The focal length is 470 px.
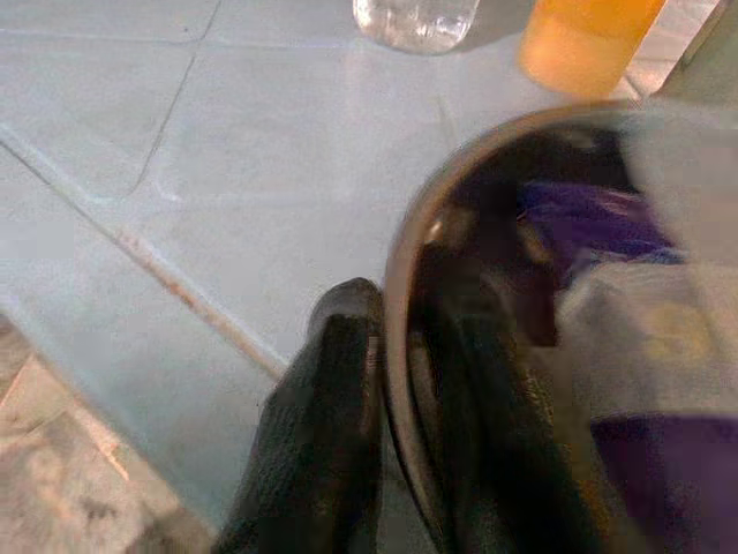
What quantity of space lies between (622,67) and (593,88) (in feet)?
0.047

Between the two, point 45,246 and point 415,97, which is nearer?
point 45,246

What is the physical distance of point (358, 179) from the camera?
16.2 centimetres

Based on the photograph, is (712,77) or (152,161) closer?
(152,161)

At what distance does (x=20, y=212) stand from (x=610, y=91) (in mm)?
255

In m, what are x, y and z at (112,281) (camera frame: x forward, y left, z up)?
(0.125, 0.068, -0.003)

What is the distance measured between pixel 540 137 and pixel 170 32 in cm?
17.4

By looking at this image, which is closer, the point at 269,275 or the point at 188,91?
the point at 269,275

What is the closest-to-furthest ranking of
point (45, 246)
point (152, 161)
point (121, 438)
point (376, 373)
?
1. point (376, 373)
2. point (121, 438)
3. point (45, 246)
4. point (152, 161)

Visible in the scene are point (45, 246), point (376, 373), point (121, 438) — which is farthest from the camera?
point (45, 246)

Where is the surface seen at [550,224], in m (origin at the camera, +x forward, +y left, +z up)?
(0.136, -0.056, 0.014)

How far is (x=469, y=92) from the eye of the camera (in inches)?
8.29

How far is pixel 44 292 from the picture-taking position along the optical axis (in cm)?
12.1

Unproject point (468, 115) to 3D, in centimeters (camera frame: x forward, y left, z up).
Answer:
(19.8, -4.6, 6.7)

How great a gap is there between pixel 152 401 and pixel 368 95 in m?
0.149

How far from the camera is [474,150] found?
123mm

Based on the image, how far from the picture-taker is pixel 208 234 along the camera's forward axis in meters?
0.139

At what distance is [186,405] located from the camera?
4.20 inches

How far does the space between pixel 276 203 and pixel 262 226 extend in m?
0.011

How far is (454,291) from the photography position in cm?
8.4

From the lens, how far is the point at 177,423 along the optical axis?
0.104m

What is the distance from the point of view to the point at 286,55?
0.690ft

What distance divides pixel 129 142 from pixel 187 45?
0.072 meters
